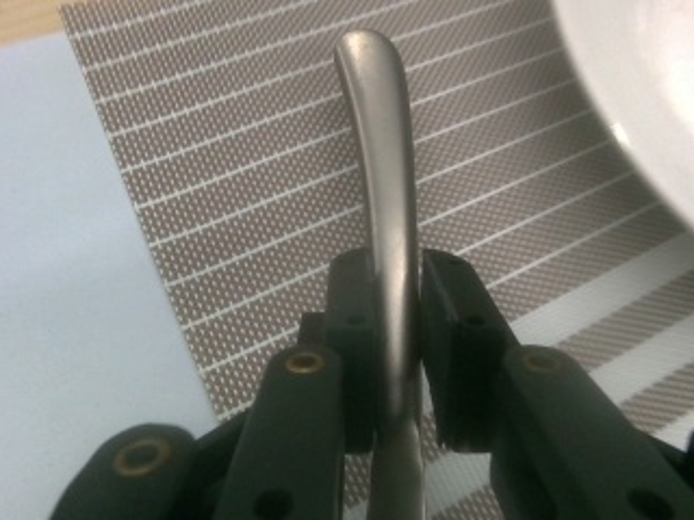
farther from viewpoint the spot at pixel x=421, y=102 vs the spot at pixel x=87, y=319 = the spot at pixel x=421, y=102
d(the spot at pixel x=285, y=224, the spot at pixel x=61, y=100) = 7.7 cm
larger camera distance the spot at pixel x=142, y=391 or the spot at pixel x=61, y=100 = the spot at pixel x=61, y=100
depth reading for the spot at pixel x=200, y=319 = 12.5 cm
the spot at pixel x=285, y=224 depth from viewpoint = 13.6 cm
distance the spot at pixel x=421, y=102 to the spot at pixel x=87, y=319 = 11.7 cm
